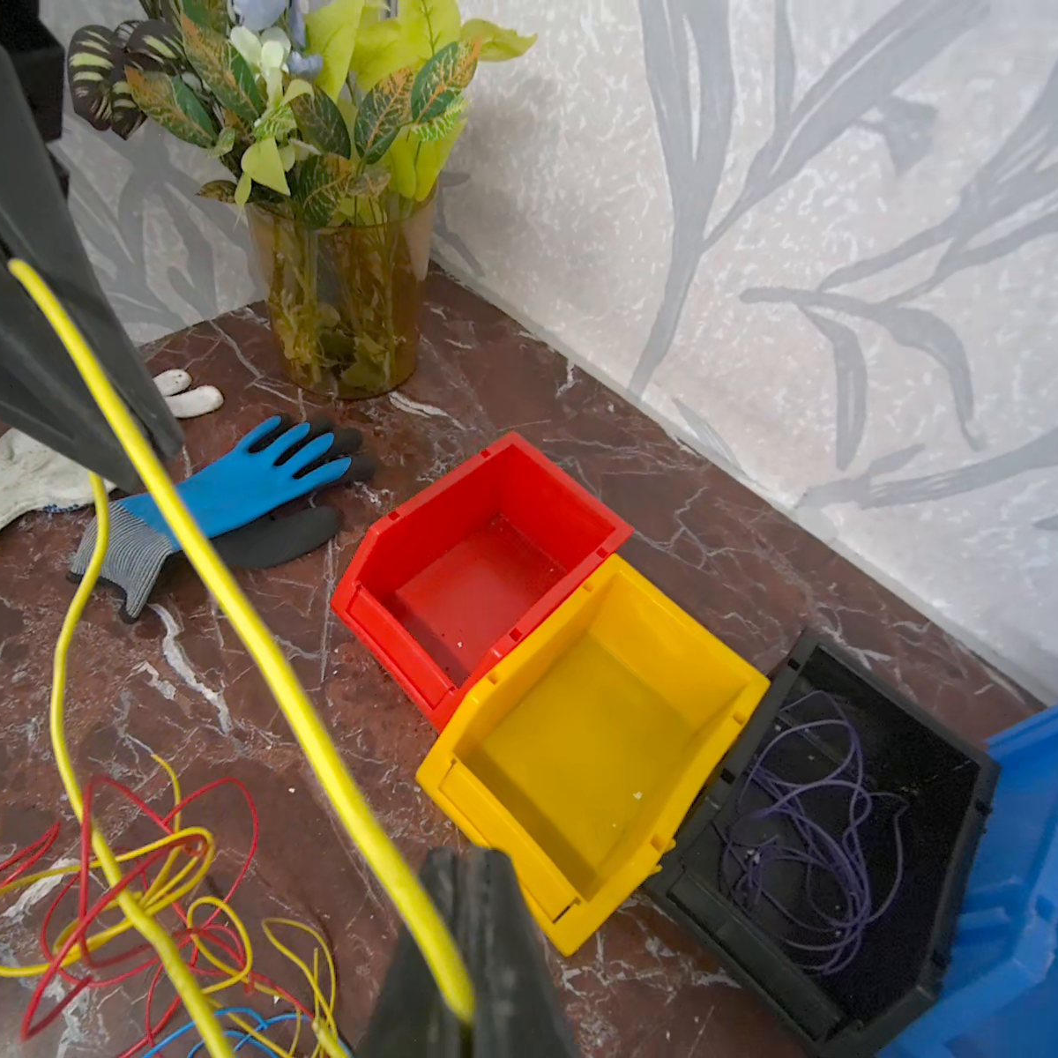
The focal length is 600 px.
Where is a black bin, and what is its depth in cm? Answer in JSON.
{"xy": [855, 1008], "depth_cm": 29.9}
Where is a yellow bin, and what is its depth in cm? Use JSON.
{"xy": [573, 758], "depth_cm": 39.7}
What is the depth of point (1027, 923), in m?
0.27
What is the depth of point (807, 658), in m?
0.37
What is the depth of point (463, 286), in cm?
71.7
